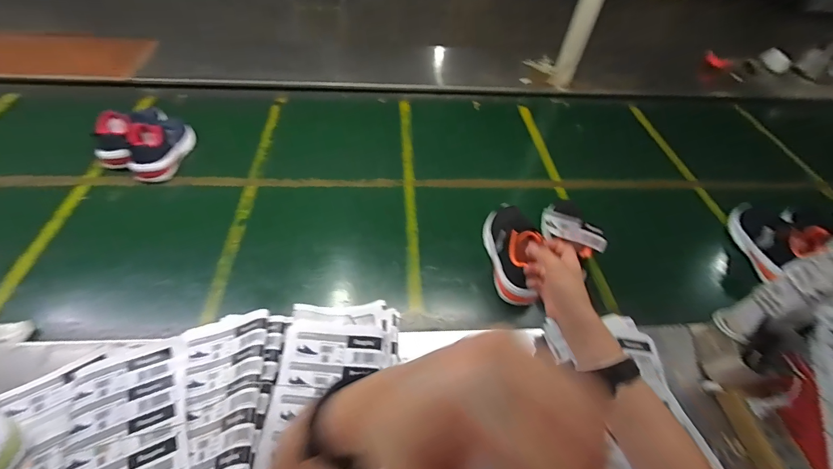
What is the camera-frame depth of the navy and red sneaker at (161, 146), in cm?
82.0
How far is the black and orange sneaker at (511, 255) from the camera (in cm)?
68.7
